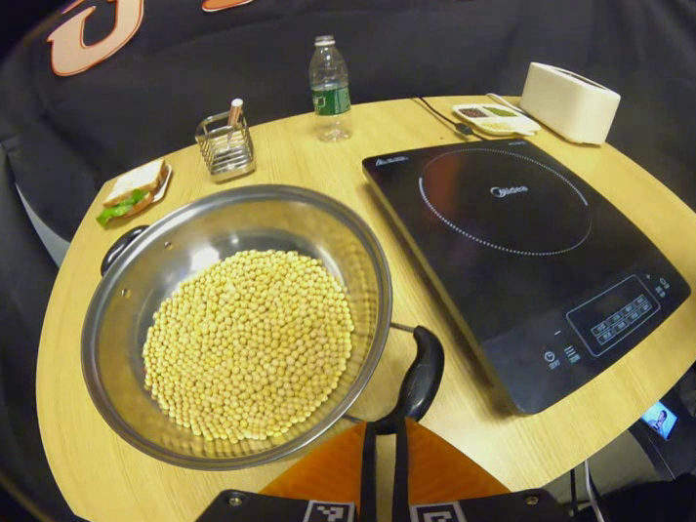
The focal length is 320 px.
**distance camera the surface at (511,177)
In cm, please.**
30.9 cm

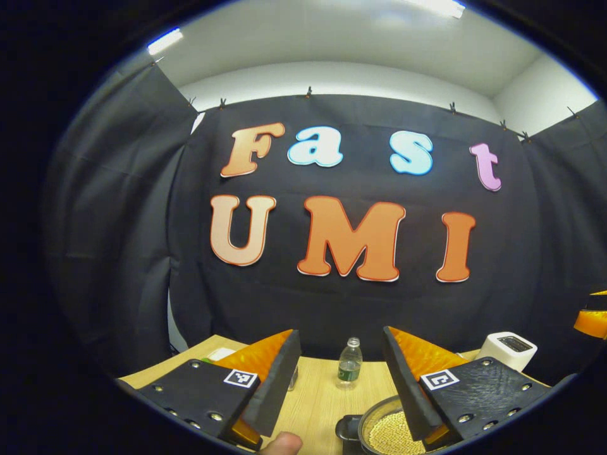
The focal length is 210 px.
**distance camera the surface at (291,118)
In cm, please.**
83.5 cm

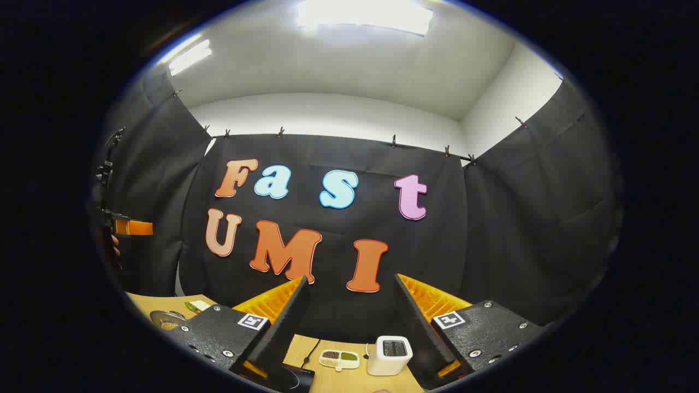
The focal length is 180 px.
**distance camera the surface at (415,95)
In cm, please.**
145.7 cm

